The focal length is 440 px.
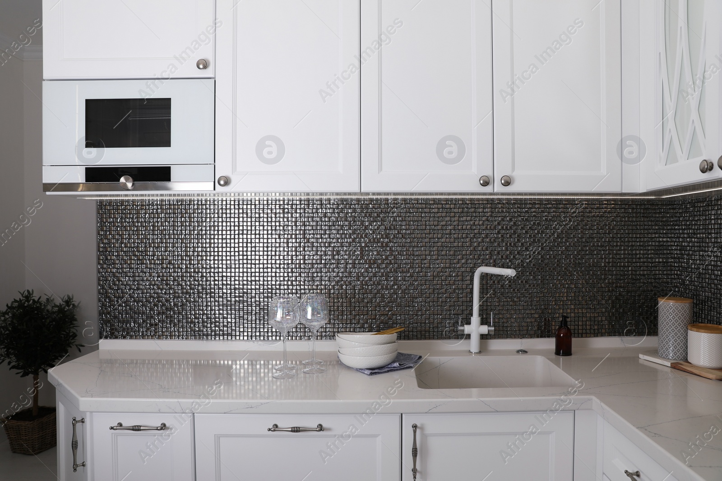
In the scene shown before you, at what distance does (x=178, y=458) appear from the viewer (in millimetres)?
1382

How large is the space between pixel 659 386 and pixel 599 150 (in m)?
0.85

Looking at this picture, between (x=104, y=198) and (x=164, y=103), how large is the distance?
55 centimetres

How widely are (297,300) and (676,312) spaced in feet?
4.72

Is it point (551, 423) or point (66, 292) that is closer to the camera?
point (551, 423)

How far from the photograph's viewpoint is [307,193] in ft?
5.99

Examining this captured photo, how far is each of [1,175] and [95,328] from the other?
3.77ft

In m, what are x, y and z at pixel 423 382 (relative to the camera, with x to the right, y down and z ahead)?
(0.25, 0.58, 1.78)

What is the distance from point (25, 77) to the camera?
2979mm

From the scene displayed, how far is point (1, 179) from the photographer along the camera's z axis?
280cm

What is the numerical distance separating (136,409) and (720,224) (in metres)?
2.20

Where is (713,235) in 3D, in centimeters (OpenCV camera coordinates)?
(140, -2, 174)

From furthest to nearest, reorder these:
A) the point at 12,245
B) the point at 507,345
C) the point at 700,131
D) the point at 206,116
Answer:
the point at 12,245 > the point at 507,345 > the point at 206,116 > the point at 700,131

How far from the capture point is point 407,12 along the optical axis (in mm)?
1615

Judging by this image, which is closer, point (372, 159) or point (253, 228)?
point (372, 159)

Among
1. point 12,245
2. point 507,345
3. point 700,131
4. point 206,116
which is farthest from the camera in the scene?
point 12,245

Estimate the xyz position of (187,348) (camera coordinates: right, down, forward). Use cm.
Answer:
(-77, 48, 195)

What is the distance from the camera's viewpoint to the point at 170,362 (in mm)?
1756

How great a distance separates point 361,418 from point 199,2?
157cm

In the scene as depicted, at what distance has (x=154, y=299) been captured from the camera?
1961 millimetres

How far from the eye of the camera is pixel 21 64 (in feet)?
9.70

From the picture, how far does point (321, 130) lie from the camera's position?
1.61 metres

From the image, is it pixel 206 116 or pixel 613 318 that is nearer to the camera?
pixel 206 116
